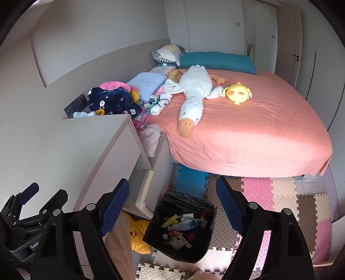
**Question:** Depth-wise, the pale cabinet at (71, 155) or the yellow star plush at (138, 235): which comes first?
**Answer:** pale cabinet

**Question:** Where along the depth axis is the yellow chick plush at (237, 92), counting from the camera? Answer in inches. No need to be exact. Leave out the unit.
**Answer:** 33

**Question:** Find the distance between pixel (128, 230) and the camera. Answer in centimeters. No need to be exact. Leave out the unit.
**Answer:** 53

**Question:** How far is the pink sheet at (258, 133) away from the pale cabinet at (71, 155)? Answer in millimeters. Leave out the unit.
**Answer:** 918

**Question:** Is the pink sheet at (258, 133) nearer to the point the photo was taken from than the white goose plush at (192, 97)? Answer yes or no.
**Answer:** yes

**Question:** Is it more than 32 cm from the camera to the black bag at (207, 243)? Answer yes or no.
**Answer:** yes

